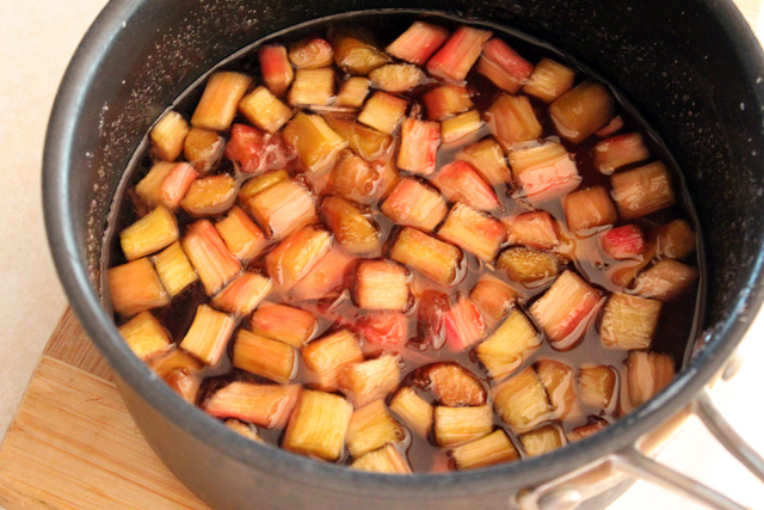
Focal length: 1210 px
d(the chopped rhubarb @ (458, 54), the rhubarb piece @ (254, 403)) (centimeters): 14.5
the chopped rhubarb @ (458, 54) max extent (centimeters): 2.4
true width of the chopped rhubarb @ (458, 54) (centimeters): 1.2
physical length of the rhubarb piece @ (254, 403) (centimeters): 2.7
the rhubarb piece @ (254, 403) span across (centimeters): 1.1
